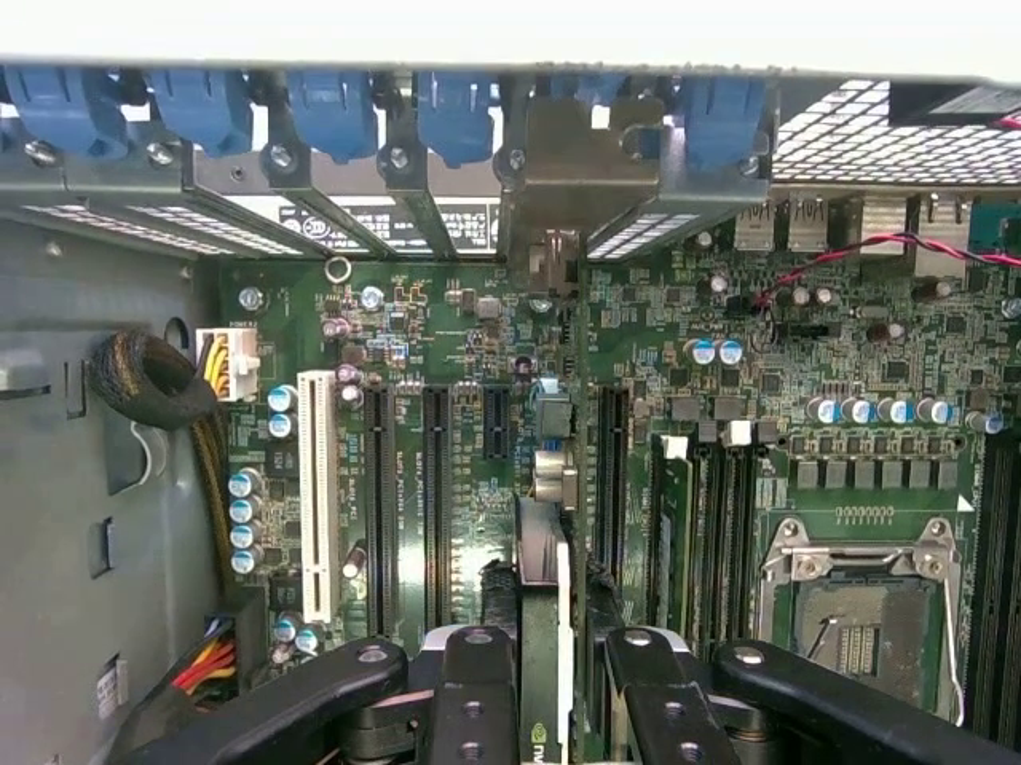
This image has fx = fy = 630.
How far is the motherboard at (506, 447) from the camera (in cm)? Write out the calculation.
Actual size ~ 27.3 cm
Endpoints: (232, 425), (981, 487)
Apparent size = sqrt((981 - 232)**2 + (487 - 425)**2) = 752 px
Distance = focal length * actual size / apparent size = 630 * 27.3 / 752 = 22.9 cm
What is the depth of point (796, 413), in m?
0.23
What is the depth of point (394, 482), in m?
0.22
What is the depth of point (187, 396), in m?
0.17
